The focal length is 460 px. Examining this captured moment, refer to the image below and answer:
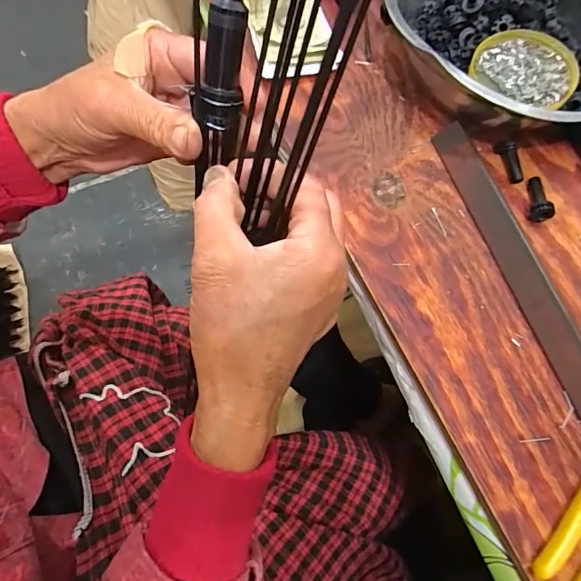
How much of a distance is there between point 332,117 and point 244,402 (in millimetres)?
296

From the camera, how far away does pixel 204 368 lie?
0.20 m

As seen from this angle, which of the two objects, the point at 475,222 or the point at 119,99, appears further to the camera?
the point at 475,222

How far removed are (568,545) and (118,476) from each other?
33.0cm

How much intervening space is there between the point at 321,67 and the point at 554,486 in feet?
1.27

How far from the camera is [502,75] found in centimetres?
39.0

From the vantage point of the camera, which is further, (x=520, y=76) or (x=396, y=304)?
(x=520, y=76)

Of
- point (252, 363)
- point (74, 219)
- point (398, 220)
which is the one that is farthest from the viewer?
point (74, 219)

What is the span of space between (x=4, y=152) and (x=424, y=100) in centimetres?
34.0

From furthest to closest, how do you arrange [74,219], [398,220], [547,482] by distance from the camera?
[74,219]
[398,220]
[547,482]

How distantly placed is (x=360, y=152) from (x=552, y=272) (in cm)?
18.5

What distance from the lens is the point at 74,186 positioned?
126.0 cm

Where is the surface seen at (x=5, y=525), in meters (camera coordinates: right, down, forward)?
(-0.160, 0.132, 0.257)

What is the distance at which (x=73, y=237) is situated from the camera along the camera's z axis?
1.20 metres

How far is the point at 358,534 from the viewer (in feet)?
1.59

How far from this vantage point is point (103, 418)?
1.254 feet

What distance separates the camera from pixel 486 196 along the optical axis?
0.38 m

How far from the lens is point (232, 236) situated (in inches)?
8.35

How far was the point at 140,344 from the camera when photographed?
45.5cm

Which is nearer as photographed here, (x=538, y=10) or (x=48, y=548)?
(x=48, y=548)

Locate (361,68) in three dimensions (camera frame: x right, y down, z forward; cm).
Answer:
(6.7, -20.9, 43.1)

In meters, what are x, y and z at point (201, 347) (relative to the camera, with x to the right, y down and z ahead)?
(-0.039, 0.025, 0.203)

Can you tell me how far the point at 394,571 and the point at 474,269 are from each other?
0.38 metres
